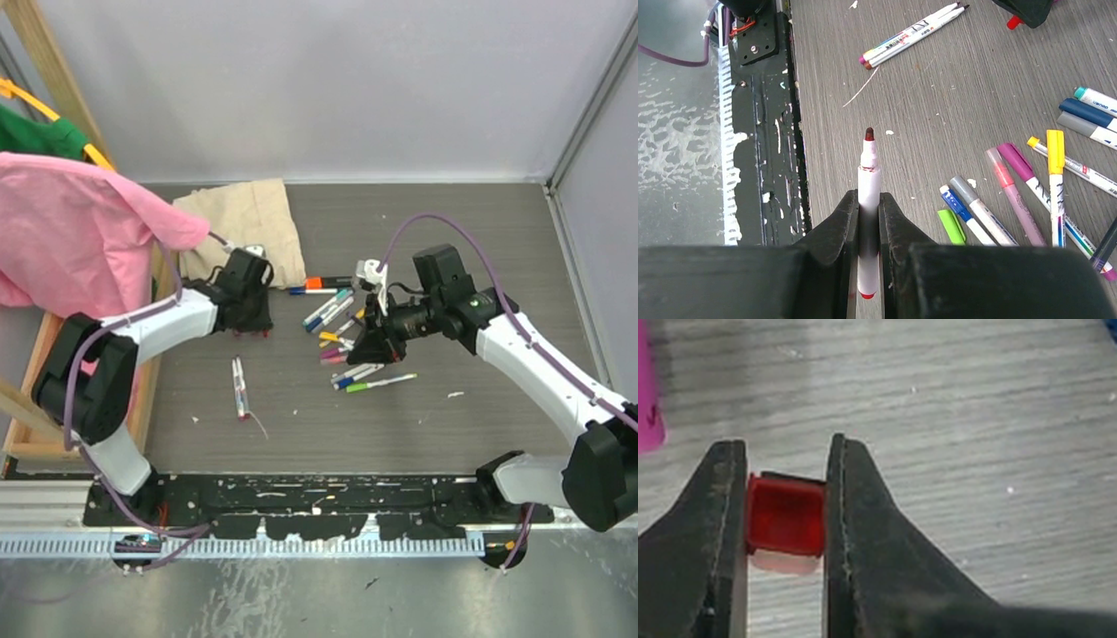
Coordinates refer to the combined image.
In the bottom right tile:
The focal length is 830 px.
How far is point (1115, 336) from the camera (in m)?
0.187
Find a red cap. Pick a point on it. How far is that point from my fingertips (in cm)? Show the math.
Where the fingertips would meet: at (777, 458), depth ≈ 14.9 cm
Red cap: at (786, 514), depth ≈ 14.0 cm
Ahead = object depth - fingertip depth = 14.0 - 14.9 = -0.9 cm
Right of the fingertips ≈ 0.2 cm
Down from the fingertips ≈ 0.8 cm
Distance = sqrt(ahead^2 + right^2 + down^2) = sqrt((-0.9)^2 + 0.2^2 + 0.8^2) = 1.2 cm
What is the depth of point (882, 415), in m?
0.186
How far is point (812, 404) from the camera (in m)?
0.182
